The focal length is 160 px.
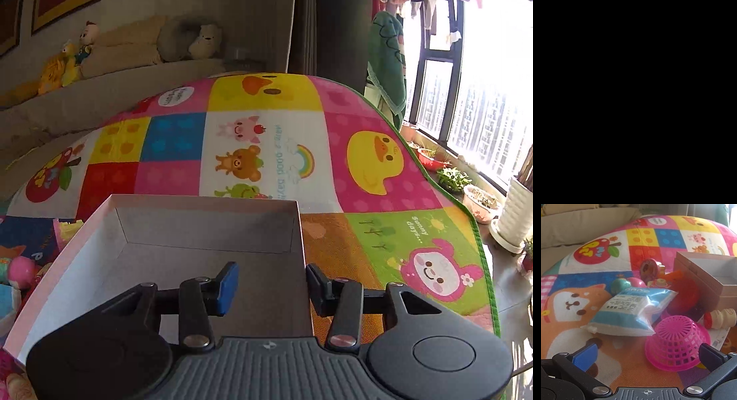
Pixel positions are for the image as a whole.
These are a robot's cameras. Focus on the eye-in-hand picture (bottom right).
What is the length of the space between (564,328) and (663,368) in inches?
6.11

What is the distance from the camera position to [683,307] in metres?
0.238

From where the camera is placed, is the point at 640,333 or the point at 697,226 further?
the point at 697,226

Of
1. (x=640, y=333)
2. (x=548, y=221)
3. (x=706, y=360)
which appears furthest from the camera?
(x=548, y=221)

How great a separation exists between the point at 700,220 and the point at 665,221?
17.9cm

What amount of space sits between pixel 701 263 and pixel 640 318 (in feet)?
0.955

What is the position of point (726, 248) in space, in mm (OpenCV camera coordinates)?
(348, -216, 543)

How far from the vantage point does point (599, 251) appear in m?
0.433

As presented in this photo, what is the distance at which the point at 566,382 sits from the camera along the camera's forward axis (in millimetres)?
62

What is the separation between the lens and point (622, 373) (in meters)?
0.164

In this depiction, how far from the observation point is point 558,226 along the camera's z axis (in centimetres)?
102.3

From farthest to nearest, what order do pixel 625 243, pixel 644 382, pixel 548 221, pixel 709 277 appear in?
pixel 548 221 > pixel 625 243 > pixel 709 277 > pixel 644 382

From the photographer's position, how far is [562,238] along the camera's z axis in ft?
3.471

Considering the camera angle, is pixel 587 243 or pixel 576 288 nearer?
pixel 576 288

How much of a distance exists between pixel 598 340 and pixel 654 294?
9.9 centimetres

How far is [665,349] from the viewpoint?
0.167m

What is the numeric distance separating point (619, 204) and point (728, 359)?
4.249ft

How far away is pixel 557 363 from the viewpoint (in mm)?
81

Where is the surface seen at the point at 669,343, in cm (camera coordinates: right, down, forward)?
(3.2, 4.4, 16.5)

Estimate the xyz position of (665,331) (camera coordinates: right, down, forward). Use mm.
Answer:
(29, 33, 172)

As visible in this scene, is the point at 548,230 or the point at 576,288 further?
the point at 548,230

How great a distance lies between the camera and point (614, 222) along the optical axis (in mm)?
1072

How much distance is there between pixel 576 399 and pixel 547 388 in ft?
0.055
